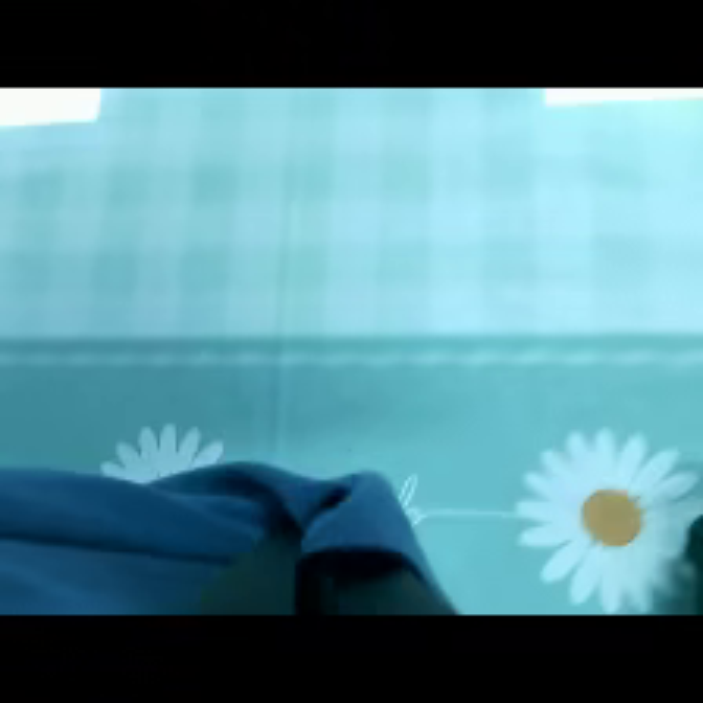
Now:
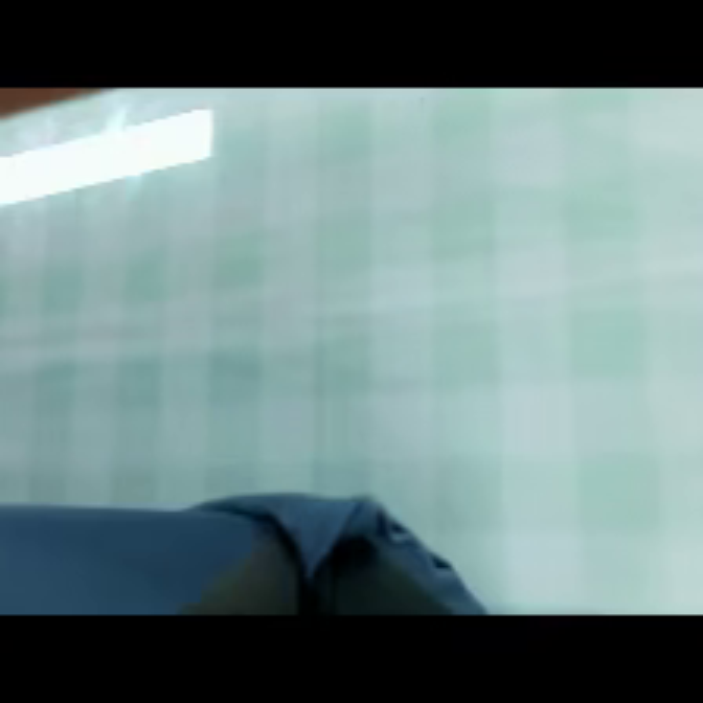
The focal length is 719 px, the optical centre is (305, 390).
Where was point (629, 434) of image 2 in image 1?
[517, 205]
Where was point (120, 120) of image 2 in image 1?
out of view
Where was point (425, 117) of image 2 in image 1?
out of view
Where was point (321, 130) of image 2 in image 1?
out of view
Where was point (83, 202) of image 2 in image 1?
out of view
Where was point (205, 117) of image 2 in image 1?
out of view
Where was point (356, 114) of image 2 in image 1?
out of view
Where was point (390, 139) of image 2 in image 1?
out of view
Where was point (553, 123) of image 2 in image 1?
out of view
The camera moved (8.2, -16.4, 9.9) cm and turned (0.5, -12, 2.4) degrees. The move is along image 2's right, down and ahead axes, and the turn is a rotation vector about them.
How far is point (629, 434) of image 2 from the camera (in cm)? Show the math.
In image 1: (517, 205)
Lens distortion: small
With the camera's turn undone = (517, 205) rotated by (-0.5, 12, -2.4) degrees = (685, 183)
Parallax in y = 183 − 434 = -251 px
Pixels from centre = 183 − 390 = -207 px
Depth = (focal length × move down − pixels from centre × move ahead) ÷ parallax = (719 × (-16.4) − (-207) × 9.9) ÷ (-251) = (-11791.6 − (-2049.3)) ÷ (-251) = -9742.3 ÷ (-251) = 38.8 cm
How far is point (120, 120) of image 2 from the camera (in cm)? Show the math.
In image 1: out of view, so can't triangulate
Depth by eye ≈ 56.5 cm
